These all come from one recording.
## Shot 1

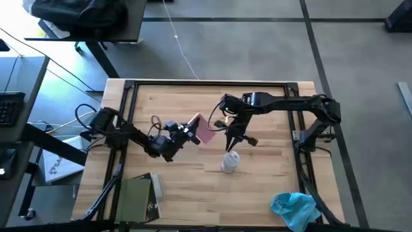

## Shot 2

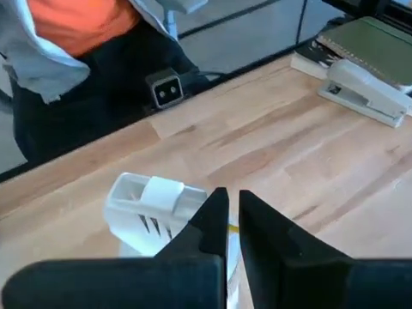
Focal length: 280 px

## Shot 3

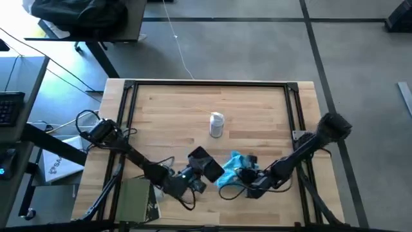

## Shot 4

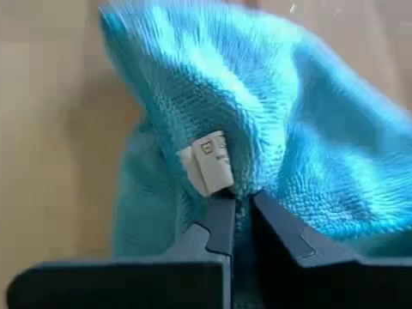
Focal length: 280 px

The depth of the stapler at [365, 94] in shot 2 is 38.7cm.
